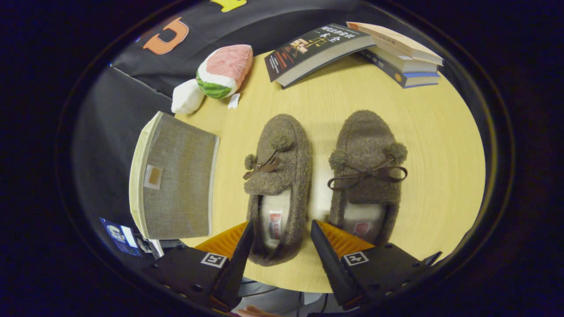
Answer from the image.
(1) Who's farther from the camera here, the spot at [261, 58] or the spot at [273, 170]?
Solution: The spot at [261, 58]
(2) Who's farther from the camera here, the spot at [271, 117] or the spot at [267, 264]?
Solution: The spot at [271, 117]
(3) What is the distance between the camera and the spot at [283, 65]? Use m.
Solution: Approx. 0.240 metres
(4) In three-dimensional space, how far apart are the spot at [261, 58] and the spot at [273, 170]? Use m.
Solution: Approx. 0.501 metres
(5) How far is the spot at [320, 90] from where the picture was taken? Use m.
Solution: Approx. 0.243 metres
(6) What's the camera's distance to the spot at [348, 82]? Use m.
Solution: Approx. 0.226 metres
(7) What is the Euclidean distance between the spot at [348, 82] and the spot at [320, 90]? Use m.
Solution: Approx. 0.064 metres
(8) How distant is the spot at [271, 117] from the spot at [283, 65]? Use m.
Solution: Approx. 0.144 metres
